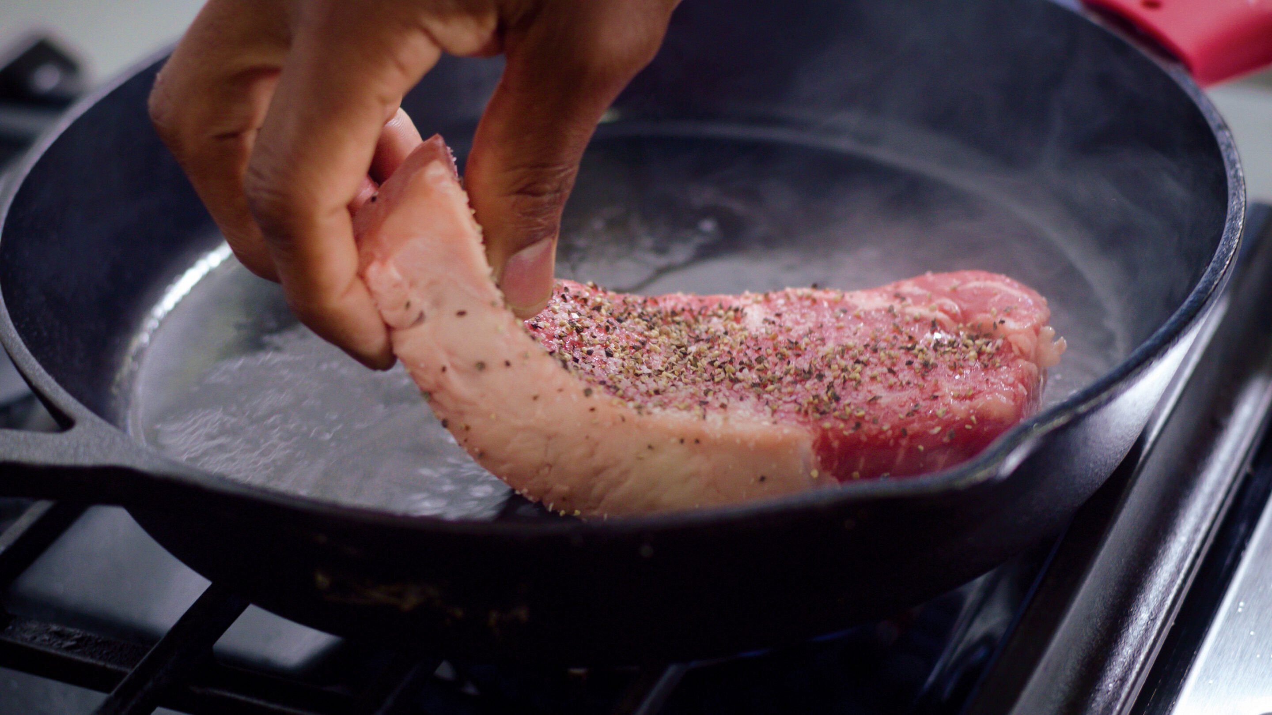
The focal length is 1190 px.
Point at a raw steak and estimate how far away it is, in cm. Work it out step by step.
Location: (690, 366)
Edge pixels: (389, 326), (1031, 407)
Apparent size = √((1031 - 389)² + (407 - 326)²) = 647 px
Real size ≈ 16.0 cm
Distance = focal length · real size / apparent size = 1190 · 16.0 / 647 = 29.4 cm
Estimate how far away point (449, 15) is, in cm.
25.0
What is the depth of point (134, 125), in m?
0.39
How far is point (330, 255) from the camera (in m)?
0.26
